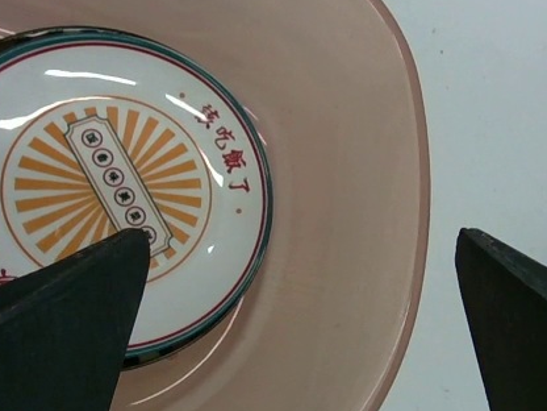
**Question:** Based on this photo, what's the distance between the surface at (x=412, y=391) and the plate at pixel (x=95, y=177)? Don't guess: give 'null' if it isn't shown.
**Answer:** 319 millimetres

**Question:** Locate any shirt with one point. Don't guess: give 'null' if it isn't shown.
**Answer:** null

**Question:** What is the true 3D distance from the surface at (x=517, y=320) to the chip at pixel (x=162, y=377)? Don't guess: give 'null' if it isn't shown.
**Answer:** null

